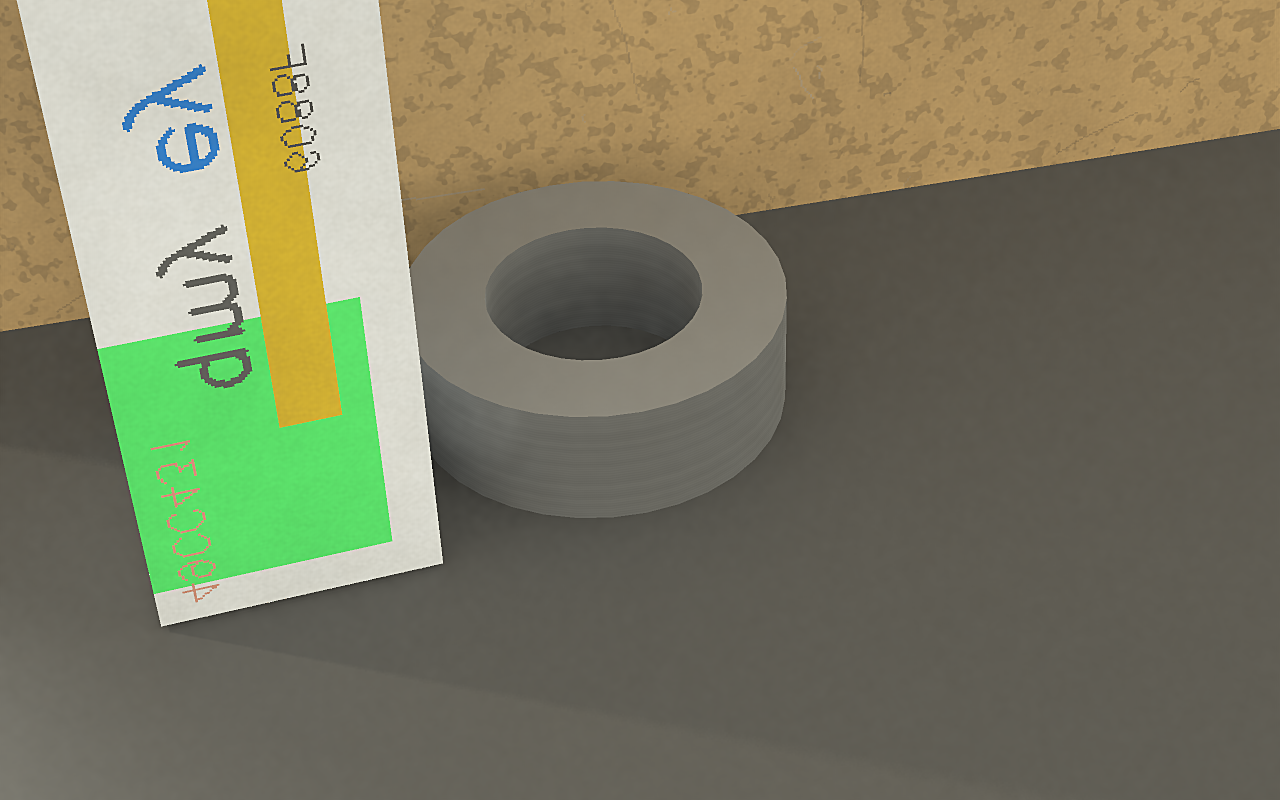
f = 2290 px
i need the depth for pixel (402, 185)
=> about 364 mm
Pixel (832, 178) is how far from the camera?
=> about 383 mm
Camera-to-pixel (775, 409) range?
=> about 338 mm
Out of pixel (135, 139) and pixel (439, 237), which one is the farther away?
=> pixel (439, 237)
